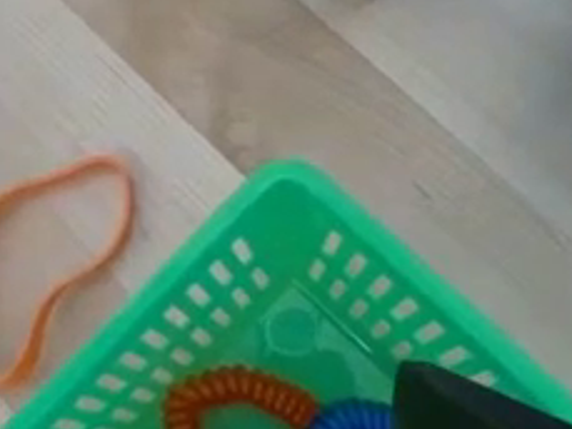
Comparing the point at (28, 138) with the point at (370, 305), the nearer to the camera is the point at (370, 305).
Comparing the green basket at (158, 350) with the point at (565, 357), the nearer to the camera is the green basket at (158, 350).
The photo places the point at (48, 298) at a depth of 22.1 centimetres.
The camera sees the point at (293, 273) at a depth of 21.4 centimetres.
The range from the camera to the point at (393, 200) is 22.9 centimetres.
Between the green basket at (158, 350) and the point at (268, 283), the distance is 3.9 centimetres.
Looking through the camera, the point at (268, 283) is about 21.3 centimetres away.
